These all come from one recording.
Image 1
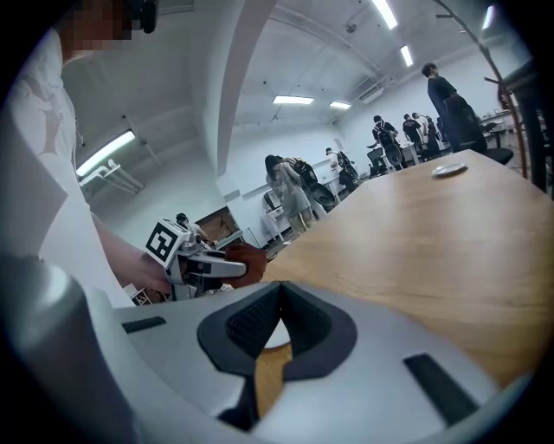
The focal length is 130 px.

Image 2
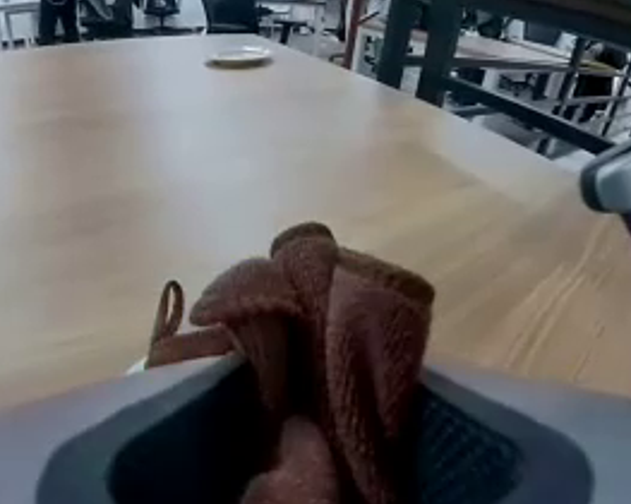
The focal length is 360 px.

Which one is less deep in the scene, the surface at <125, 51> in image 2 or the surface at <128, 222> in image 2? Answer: surface at <128, 222> in image 2
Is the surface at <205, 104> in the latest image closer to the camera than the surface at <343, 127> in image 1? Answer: yes
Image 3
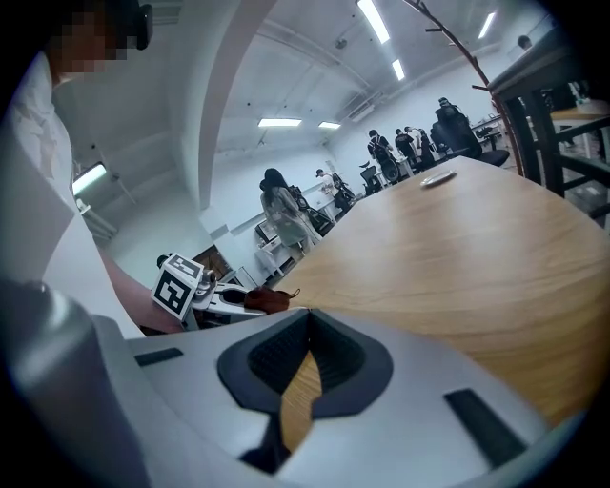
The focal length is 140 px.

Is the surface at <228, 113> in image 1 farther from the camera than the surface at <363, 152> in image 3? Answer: no
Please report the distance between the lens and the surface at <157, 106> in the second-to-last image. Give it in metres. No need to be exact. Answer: 0.4
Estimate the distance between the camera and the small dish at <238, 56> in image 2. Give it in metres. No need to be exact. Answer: 0.7
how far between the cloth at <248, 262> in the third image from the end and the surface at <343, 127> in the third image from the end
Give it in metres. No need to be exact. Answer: 5.8
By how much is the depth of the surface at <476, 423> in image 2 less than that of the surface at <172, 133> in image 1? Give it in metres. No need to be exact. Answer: 1.7
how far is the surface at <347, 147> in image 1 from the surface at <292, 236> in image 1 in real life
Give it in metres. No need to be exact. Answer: 4.3
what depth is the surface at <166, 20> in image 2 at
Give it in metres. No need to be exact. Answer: 3.7
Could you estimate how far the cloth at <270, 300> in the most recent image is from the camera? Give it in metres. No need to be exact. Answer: 0.2
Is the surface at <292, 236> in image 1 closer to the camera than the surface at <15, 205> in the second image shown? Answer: no
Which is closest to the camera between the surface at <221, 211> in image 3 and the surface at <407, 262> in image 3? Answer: surface at <407, 262> in image 3
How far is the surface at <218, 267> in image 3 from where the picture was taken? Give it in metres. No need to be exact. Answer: 2.4
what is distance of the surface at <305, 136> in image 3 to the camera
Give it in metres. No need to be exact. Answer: 3.8
